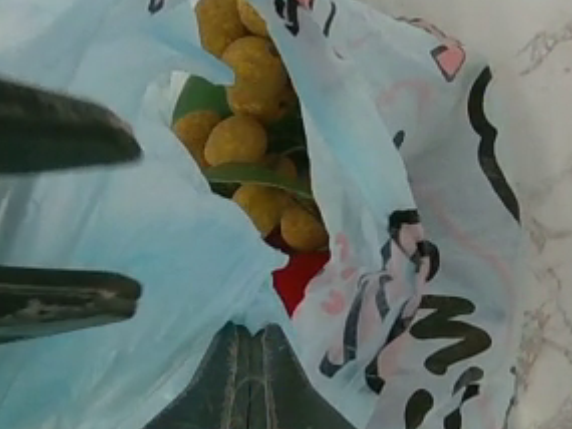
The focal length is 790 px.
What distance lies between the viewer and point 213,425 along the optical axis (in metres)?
0.093

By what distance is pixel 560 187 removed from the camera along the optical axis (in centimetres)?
31.2

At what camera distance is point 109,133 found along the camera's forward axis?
0.099 meters

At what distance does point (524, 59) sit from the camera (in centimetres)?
32.4

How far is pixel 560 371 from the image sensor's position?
30.4 centimetres

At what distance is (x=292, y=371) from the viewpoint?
0.380 ft

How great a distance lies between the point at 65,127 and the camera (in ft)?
0.304
